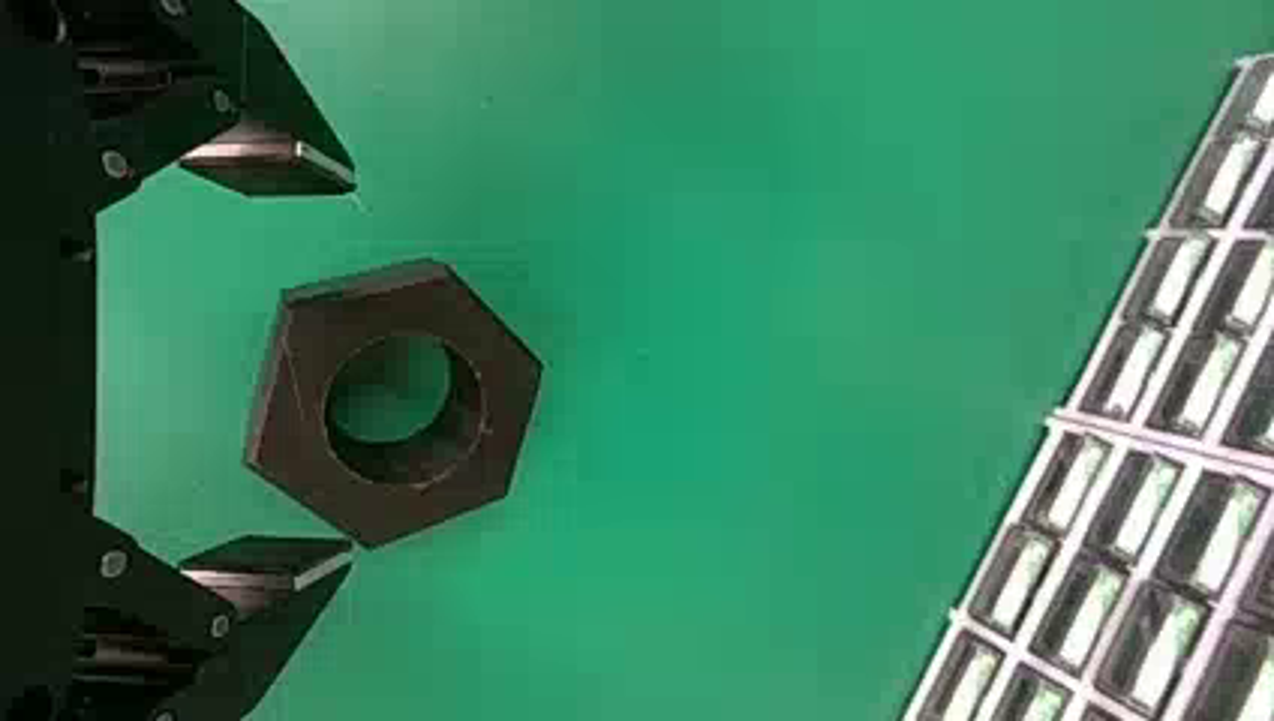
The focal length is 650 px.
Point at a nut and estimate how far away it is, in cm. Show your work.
Pixel: (386, 488)
Endpoints: (358, 540), (431, 261)
Span in the image = √((431 − 358)² + (540 − 261)²) = 288 px
Actual span ≈ 9.6 cm
Distance = focal length × actual span ÷ span in the image = 650 × 9.6 ÷ 288 = 21.7 cm
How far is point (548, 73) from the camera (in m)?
0.260
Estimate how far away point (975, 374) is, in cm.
42.9
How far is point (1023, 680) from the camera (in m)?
0.417
